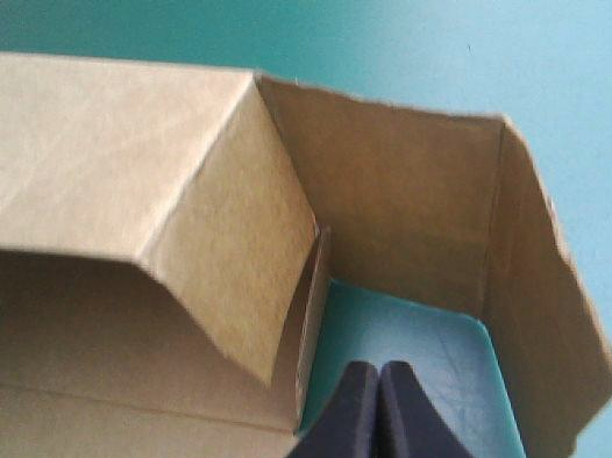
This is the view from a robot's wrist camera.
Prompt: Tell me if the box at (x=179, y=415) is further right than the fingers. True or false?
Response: False

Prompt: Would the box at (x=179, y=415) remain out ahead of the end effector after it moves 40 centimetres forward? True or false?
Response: False

